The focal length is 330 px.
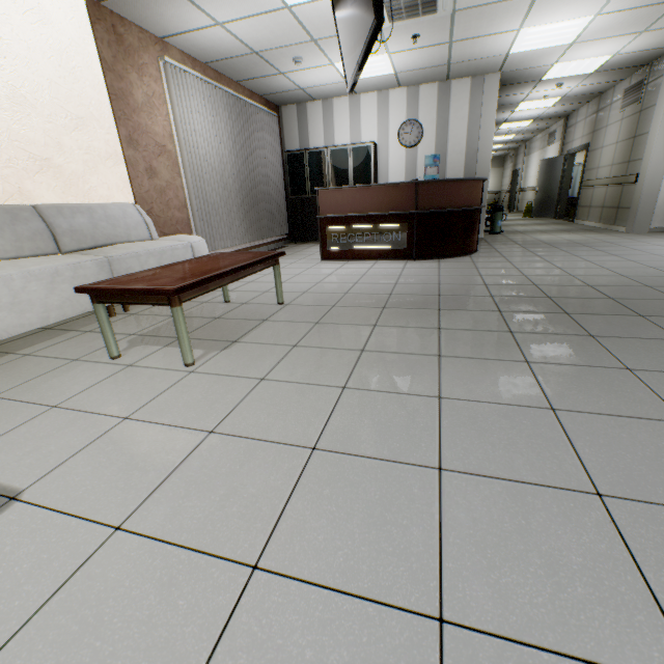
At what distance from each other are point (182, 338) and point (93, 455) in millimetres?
847

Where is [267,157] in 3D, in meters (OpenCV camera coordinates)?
(-1.49, -4.03, 7.65)

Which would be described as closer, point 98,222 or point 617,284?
point 617,284

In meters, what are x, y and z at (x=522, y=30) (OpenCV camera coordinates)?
(2.95, -4.67, 5.14)

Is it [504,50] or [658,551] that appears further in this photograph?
[504,50]

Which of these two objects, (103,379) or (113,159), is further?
(113,159)

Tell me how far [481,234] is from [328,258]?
14.5 feet

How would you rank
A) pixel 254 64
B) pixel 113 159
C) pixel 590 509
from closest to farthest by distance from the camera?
pixel 590 509 < pixel 113 159 < pixel 254 64

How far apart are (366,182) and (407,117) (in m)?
1.66

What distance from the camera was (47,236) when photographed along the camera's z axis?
10.7ft

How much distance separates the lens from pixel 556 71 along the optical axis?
6969mm

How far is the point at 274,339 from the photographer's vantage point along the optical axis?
2.55 m

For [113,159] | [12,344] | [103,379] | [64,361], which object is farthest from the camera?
[113,159]

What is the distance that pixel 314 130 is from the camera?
827 cm

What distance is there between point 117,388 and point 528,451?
2.14 meters

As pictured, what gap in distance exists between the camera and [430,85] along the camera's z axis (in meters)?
7.29

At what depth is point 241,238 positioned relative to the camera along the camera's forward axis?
22.4 feet

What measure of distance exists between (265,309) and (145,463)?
2105 mm

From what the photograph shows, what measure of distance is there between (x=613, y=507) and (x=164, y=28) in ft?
21.7

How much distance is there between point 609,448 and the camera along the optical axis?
1.29 m

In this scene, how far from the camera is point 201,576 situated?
92 centimetres

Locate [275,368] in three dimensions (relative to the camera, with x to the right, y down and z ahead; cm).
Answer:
(-36, 23, 209)

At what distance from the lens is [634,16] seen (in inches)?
193
